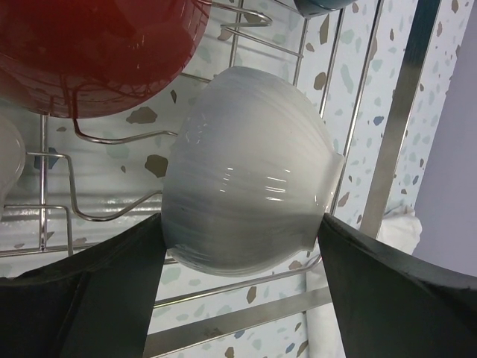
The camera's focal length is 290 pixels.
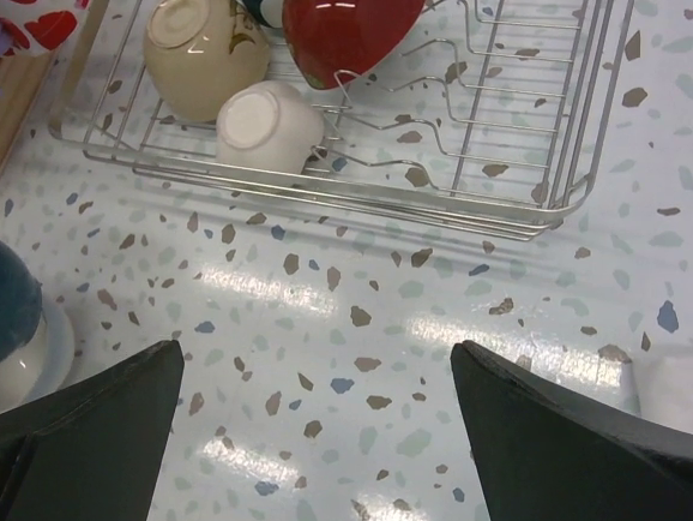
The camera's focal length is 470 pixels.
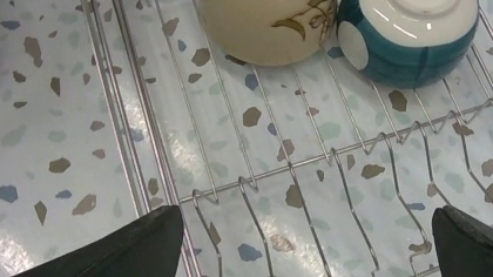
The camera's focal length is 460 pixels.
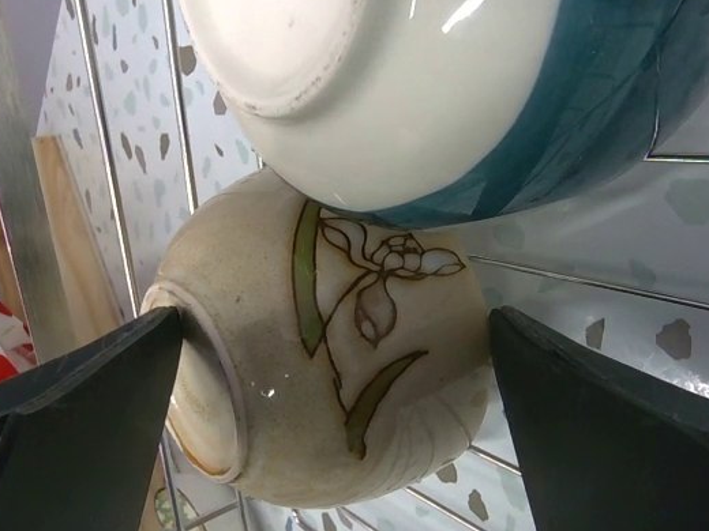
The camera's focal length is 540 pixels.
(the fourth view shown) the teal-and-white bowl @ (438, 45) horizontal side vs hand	right
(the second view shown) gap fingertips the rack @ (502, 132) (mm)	320
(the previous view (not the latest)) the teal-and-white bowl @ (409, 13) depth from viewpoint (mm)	333
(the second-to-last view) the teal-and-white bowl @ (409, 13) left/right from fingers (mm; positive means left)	-73
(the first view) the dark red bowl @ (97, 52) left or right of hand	left
